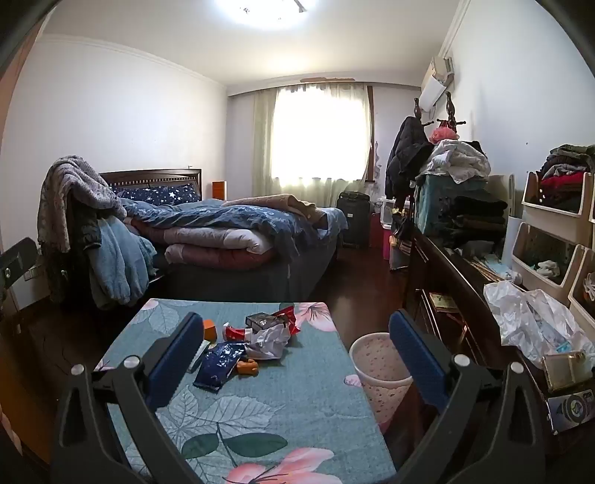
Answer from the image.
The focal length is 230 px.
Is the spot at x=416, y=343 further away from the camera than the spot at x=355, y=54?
No.

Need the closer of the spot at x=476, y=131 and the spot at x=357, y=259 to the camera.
the spot at x=476, y=131

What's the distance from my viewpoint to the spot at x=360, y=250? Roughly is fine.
Around 3.0 metres.

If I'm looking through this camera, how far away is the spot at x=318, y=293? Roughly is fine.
Looks like 1.9 metres.

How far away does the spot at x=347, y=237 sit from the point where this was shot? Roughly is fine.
About 3.0 metres.

